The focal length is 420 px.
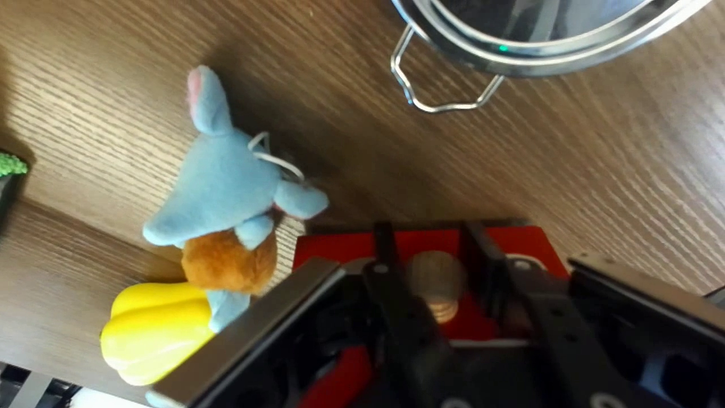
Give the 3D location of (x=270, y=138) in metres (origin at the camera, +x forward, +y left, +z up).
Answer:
(0.177, 0.039, 0.028)

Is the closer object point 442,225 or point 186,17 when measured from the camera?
point 186,17

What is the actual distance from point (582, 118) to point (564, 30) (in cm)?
6.5

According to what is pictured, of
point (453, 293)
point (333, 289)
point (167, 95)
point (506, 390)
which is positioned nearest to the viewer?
point (506, 390)

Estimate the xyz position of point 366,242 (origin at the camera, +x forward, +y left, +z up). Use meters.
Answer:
(0.189, -0.002, -0.018)

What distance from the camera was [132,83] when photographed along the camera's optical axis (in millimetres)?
164

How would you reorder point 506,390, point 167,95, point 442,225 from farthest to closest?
point 442,225 → point 167,95 → point 506,390

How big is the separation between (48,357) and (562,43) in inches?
13.74

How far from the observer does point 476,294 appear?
122 mm

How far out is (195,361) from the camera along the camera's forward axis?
87mm

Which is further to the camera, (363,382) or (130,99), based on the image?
(130,99)

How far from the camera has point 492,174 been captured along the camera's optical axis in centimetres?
18.6

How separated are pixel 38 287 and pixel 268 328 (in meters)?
0.22

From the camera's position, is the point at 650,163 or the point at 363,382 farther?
the point at 650,163

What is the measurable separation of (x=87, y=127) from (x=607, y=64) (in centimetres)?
20.8

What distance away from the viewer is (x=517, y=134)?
0.17 m

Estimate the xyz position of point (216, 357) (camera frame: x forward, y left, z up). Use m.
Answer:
(0.088, 0.031, -0.032)

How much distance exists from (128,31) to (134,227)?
0.324ft

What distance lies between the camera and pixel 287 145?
179 mm

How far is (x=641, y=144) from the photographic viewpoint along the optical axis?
0.574 feet

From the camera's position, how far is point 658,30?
10.6cm

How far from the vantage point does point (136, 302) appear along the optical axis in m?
0.21

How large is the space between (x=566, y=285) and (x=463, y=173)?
0.254 feet
